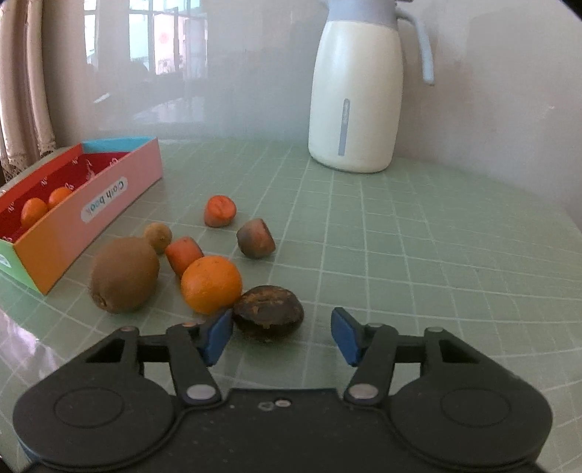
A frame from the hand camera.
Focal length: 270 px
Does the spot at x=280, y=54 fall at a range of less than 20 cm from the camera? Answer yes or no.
no
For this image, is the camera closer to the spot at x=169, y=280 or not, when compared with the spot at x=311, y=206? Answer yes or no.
yes
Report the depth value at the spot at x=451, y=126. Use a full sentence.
From the lens, the spot at x=451, y=126 is about 41.0 cm away.
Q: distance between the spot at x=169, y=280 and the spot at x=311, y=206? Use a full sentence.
distance from the spot at x=169, y=280 to the spot at x=311, y=206 is roughly 16.7 cm
